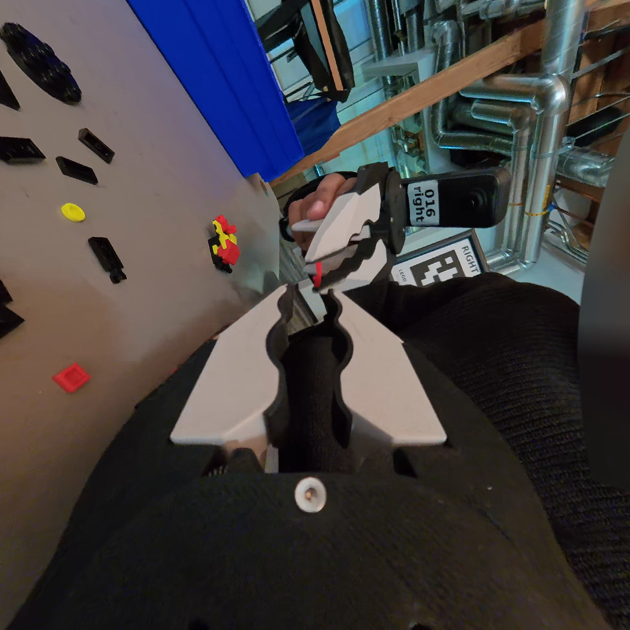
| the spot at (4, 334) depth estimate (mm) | 83 |
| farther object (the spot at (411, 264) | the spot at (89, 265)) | spot at (411, 264) |
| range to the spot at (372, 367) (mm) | 83 |
